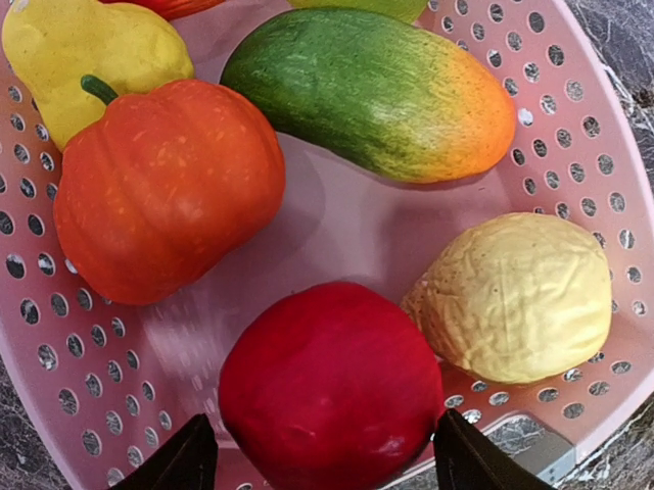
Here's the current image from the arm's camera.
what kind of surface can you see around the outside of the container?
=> a dark, mottled stone-like surface
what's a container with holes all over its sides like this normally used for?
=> it's normally used for holding or draining things like washed fruit and veg.
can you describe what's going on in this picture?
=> a pink basket with holes in its sides holds several fruit and vegetable shapes, including an orange pumpkin, a yellow pear-like one and a green one that fades to orange. a shiny red round one sits at the front next to a pale yellow lumpy one. two dark gripper tips show at the bottom edge.
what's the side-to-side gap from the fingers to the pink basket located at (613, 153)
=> 4.1 inches to the right
